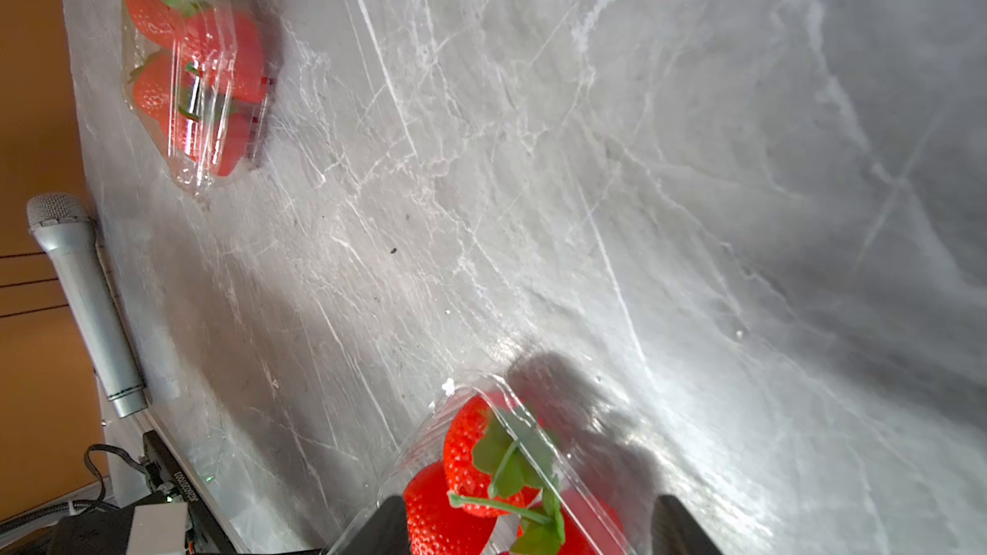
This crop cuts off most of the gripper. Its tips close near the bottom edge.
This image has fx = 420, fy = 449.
Input: Relative to the hand, does the closed container seen at x=193, y=173 fall on the left or right? Return JSON.
Output: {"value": "left"}
Input: How far across, left or right, is the open container seen at x=422, y=438 from the jaws? Answer in cm. Return JSON. Positive means left.
Output: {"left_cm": 5.6}
Input: fingertips to the open container seen at x=422, y=438, forward component along the gripper's pointing direction only? Answer in cm. Return JSON.
Output: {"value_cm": 9.4}
Input: Determine if the end effector, advanced 30 cm along its pointing direction, would still be short of the closed container seen at x=193, y=173. Return JSON.
Output: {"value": false}
